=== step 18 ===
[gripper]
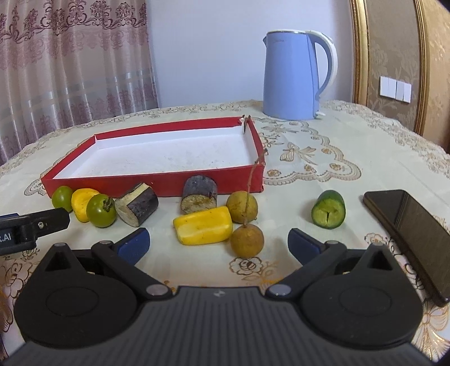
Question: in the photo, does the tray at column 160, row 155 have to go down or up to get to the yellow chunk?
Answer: down

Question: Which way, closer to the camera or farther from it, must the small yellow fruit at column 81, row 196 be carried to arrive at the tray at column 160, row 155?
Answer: farther

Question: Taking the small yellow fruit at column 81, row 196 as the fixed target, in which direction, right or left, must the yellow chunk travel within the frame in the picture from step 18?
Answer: left

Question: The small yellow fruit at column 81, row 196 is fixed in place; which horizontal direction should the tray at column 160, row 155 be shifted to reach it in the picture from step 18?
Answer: left

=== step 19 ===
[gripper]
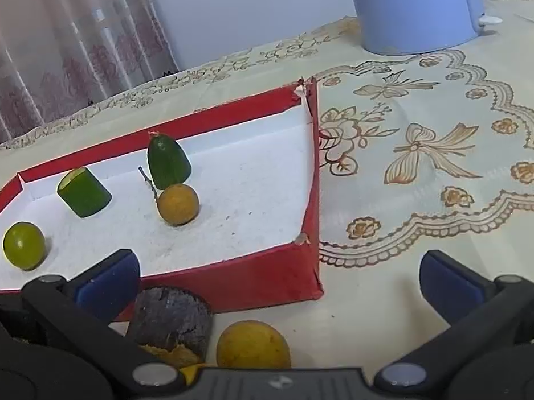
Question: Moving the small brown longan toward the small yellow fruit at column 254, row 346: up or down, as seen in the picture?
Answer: down

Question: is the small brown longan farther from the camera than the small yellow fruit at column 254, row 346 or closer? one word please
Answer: farther

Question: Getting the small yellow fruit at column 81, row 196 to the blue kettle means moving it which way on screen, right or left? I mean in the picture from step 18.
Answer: right

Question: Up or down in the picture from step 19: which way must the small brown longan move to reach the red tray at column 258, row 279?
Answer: down

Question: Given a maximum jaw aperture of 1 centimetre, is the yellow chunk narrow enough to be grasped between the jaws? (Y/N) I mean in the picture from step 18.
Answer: N

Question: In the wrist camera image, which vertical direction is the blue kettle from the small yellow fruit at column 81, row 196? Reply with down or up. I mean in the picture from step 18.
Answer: up

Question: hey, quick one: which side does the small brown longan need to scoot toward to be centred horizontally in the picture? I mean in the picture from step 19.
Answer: right

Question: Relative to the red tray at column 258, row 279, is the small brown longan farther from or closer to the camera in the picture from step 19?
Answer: farther

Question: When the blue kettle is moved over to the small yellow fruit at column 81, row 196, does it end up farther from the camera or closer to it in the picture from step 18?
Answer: closer

